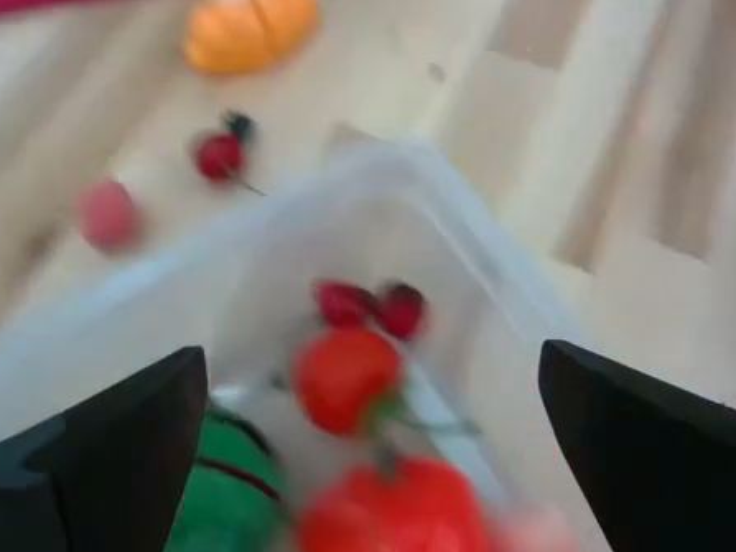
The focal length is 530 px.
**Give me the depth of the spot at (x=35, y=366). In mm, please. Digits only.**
213

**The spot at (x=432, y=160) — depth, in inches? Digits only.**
10.0

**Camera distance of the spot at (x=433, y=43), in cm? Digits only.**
27.9

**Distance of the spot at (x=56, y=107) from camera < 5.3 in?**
No.

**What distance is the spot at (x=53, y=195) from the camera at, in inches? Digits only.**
9.5

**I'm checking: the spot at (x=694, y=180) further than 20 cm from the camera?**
Yes.

